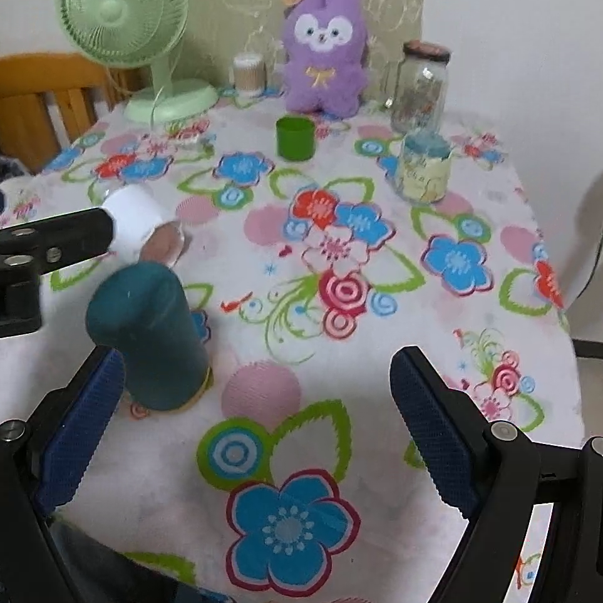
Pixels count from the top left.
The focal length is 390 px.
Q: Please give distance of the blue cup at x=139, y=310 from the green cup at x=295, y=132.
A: approx. 346 millimeters
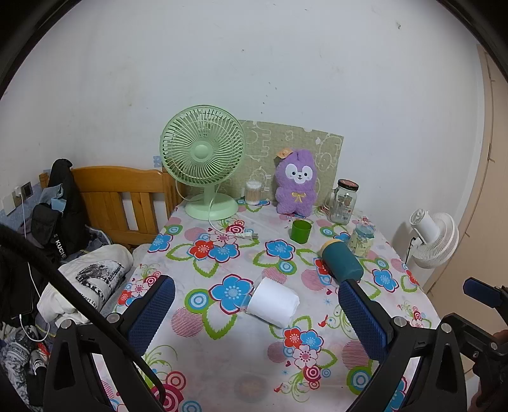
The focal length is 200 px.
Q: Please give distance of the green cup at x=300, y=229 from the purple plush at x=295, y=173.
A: approx. 210 millimeters
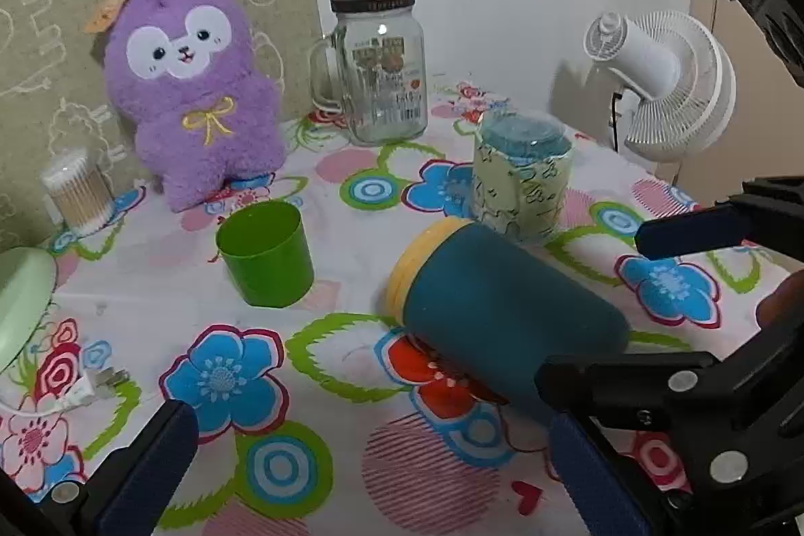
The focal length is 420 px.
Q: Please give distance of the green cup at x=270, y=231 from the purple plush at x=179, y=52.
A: approx. 181 millimeters
